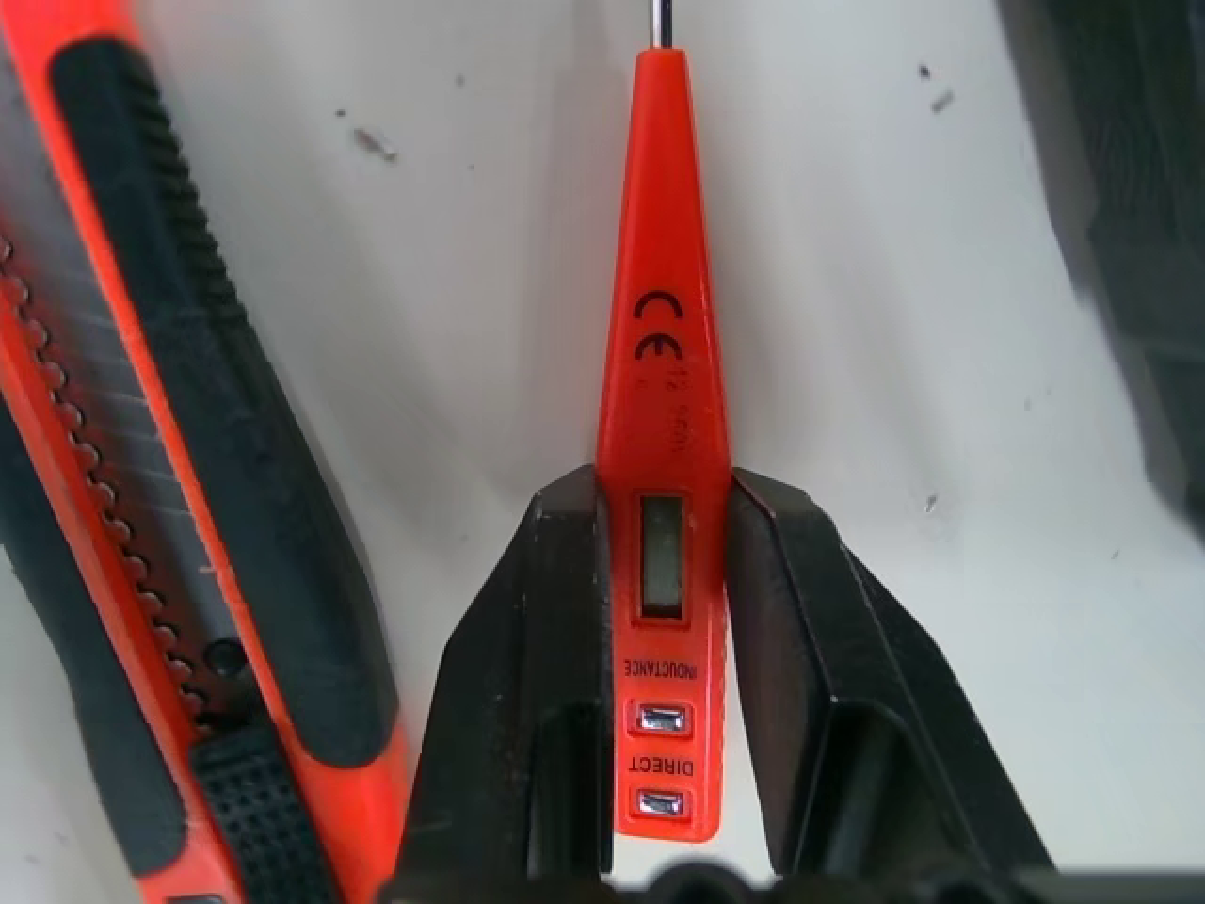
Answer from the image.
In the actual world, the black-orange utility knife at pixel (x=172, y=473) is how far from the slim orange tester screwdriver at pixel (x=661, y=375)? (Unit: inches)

Roughly 2.4 in

